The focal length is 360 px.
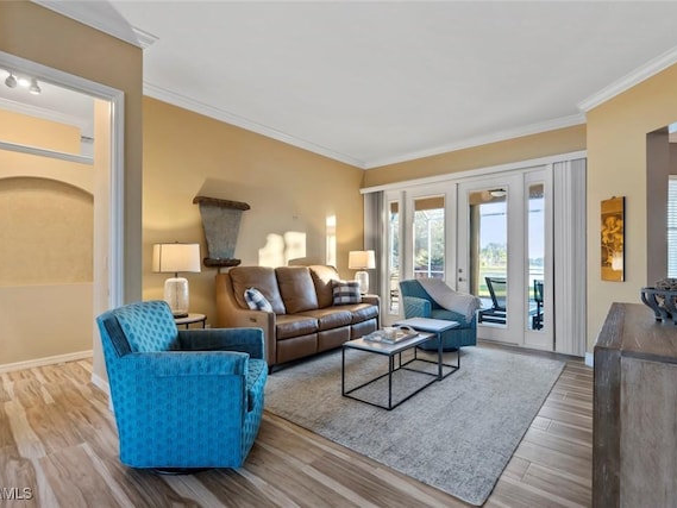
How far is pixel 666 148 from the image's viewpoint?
11.0 feet

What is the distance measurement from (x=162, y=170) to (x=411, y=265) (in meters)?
3.84

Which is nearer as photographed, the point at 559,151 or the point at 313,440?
the point at 313,440

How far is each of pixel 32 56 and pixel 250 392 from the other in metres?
2.53

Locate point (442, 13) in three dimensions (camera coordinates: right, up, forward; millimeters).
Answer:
(701, 1634, 2479)

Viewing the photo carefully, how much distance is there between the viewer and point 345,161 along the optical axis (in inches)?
238

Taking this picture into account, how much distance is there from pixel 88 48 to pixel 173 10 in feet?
2.26

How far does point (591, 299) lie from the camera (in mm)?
3875

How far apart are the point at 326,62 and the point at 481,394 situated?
10.2 ft

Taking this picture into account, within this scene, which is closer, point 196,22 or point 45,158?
point 196,22

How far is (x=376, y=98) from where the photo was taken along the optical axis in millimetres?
3834

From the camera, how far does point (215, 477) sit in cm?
191

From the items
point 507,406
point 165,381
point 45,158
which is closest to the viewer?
point 165,381

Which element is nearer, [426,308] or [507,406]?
[507,406]

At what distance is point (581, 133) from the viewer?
171 inches

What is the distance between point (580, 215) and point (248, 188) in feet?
13.0

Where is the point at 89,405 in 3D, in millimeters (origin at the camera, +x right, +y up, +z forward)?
(-1939, -1177, 2777)

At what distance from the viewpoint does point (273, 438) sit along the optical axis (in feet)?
7.63

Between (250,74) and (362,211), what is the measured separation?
11.2 feet

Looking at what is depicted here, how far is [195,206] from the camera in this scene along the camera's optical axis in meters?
3.95

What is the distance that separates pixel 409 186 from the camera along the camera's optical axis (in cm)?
575

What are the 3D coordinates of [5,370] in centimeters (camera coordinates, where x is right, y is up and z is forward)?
(-330, -115, 351)

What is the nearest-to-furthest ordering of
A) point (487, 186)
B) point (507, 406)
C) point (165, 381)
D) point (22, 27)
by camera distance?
point (165, 381)
point (22, 27)
point (507, 406)
point (487, 186)
